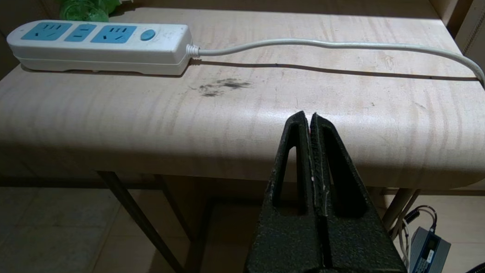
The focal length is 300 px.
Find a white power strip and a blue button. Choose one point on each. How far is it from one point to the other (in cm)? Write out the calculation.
White power strip: at (53, 45), depth ≈ 29.2 cm
Blue button: at (148, 33), depth ≈ 29.5 cm
Offset in the image plane ≈ 9.3 cm
Depth offset = 29.5 − 29.2 = 0.3 cm
Straight-line distance = √(offset in the image plane² + depth offset²) = √(9.3² + 0.3²) = 9.3 cm
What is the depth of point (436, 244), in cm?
99.8
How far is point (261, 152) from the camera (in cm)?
26.5
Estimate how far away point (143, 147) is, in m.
0.276
